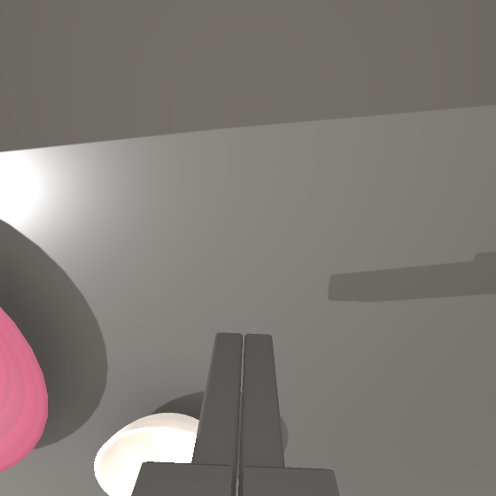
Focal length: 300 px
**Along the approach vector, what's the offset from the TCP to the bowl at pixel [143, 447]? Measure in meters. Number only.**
0.041

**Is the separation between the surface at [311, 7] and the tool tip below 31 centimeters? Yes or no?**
yes

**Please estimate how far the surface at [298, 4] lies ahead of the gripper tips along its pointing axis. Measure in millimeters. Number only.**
37

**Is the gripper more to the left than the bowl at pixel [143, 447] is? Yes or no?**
no

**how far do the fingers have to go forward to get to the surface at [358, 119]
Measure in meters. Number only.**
0.039

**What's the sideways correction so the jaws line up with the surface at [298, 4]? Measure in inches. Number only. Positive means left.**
-0.8

